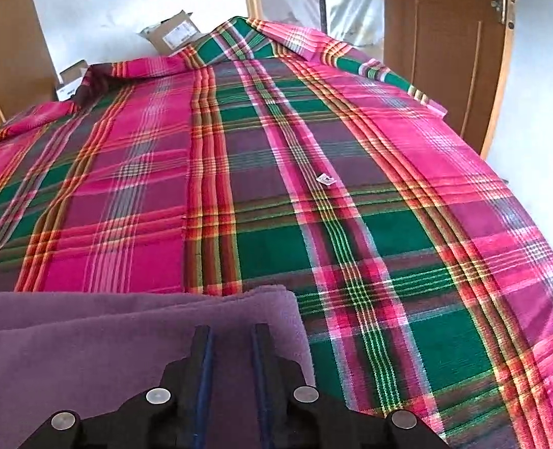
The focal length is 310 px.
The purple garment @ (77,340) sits 11.0 cm from the camera.
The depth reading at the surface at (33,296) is 12.8 cm.
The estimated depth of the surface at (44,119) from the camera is 40.5 cm.
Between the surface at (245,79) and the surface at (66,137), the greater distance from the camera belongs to the surface at (245,79).
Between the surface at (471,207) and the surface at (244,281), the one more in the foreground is the surface at (244,281).
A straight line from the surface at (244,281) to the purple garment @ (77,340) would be 8.7 cm long.
